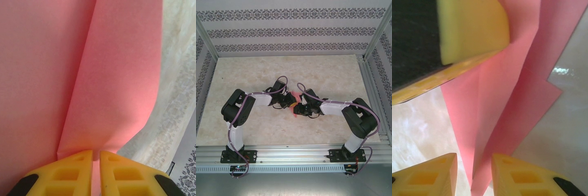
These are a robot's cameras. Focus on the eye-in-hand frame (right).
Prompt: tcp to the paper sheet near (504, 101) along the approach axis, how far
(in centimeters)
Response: around 1.4 cm

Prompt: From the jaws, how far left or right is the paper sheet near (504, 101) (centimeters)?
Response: right by 1.7 cm

